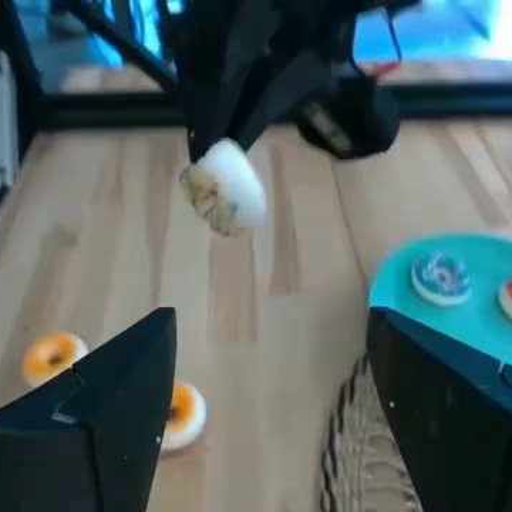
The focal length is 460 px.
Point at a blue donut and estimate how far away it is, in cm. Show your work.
Pixel: (443, 278)
Endpoints: (411, 278), (470, 278)
Span in the image = 470 - 411 = 59 px
Actual span: about 4.7 cm
Depth = focal length * actual span / span in the image = 460 * 4.7 / 59 = 36.6 cm
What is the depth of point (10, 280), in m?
0.432
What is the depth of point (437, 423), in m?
0.080
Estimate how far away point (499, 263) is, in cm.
41.1
